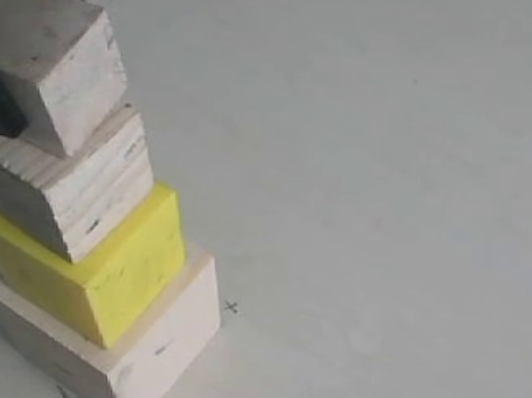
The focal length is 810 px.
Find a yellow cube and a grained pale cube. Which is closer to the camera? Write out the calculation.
Yellow cube: pixel (99, 293), depth ≈ 34.7 cm
Grained pale cube: pixel (47, 42), depth ≈ 27.6 cm
Compare the depths: 27.6 < 34.7
Answer: grained pale cube
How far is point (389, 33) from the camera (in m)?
0.614
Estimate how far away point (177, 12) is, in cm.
61.4
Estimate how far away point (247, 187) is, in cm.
53.7
